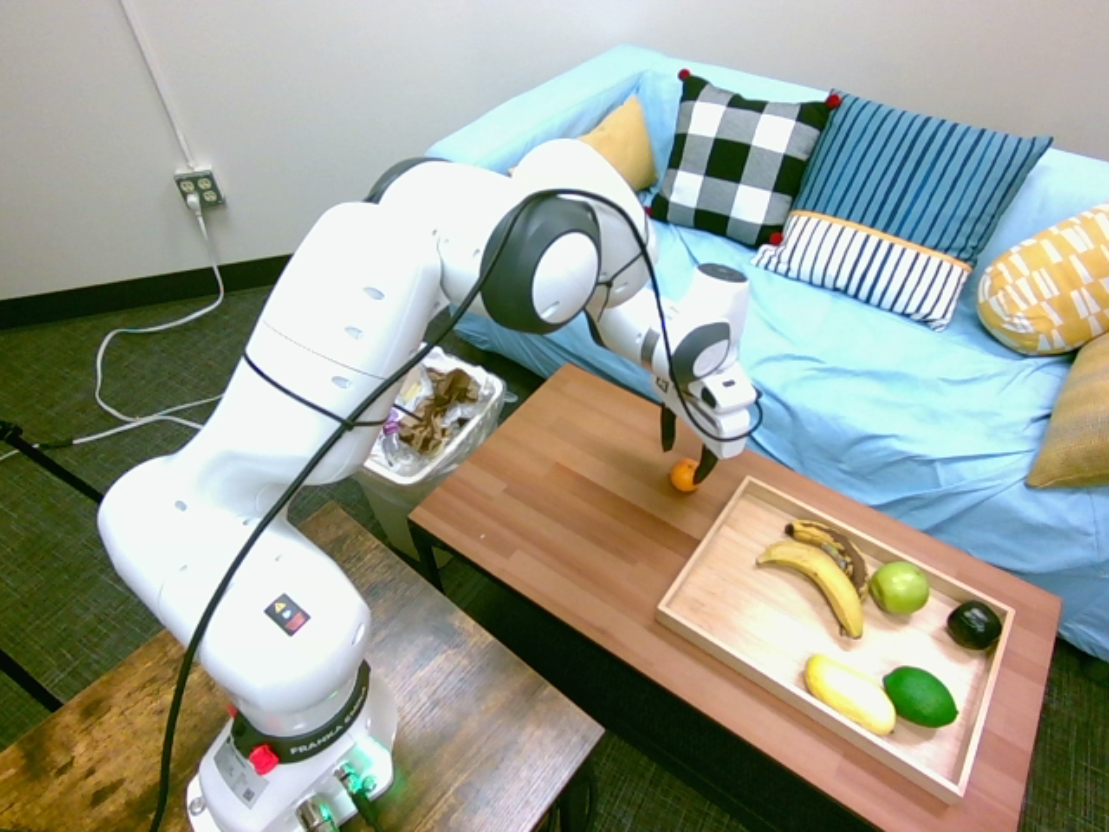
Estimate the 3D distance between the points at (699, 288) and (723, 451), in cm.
24.1
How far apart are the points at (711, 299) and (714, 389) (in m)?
0.136
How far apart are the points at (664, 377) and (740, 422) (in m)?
0.154
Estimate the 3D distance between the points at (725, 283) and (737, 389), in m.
0.156
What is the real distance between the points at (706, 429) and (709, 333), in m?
0.195
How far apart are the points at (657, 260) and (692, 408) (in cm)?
40.0
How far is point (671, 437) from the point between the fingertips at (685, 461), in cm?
4.6
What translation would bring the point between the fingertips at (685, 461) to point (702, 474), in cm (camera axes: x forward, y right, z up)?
-4.8, 1.8, -1.6
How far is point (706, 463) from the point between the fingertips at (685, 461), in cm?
7.2
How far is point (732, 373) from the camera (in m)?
0.980
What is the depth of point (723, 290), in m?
0.888
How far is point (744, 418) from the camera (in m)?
0.974
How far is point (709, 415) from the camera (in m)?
1.005
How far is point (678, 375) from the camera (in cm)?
87.7
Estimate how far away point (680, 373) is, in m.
0.874
